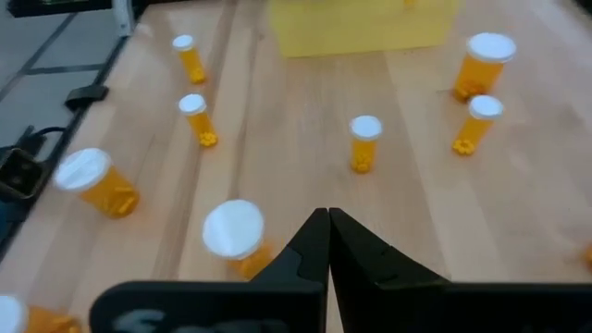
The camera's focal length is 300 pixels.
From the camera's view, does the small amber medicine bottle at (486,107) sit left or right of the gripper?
Right
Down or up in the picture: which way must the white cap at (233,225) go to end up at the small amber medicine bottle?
Up
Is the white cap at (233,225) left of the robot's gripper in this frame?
Yes
